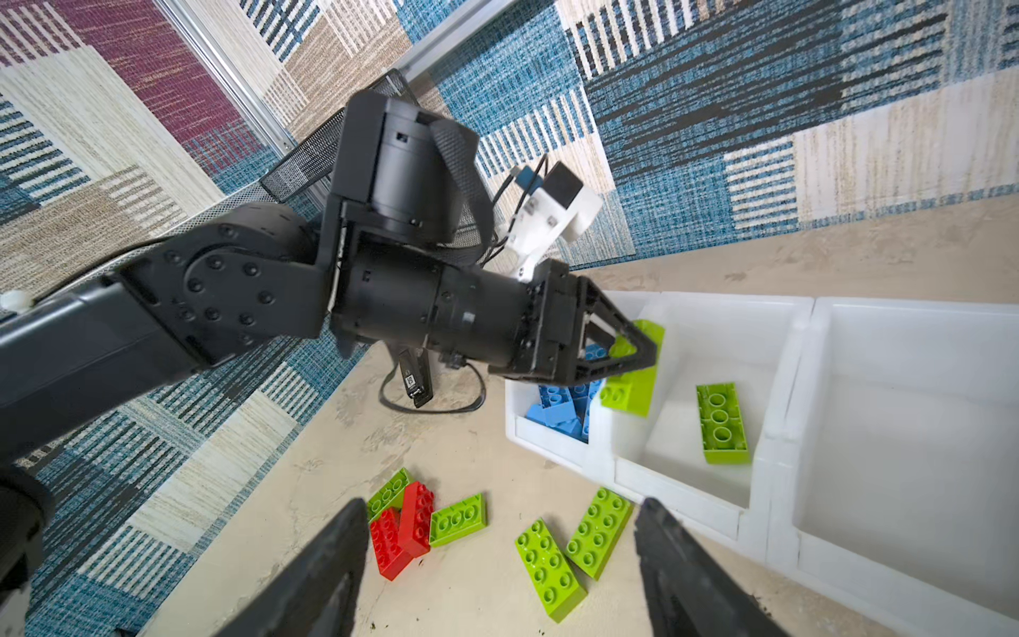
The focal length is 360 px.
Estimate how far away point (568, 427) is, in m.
0.361
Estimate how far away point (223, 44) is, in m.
0.678
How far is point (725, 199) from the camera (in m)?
0.487
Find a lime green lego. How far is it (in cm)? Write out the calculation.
Position in the image: (560, 591)
Edges: (531, 581), (566, 559)
Apparent size = sqrt((566 - 531)**2 + (581 - 559)**2) = 41 px
Physical size ~ 3.3 cm
Distance from the camera = focal length * physical size / apparent size = 360 * 3.3 / 41 = 29.0 cm
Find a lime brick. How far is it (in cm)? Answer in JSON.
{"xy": [628, 390], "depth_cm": 25.4}
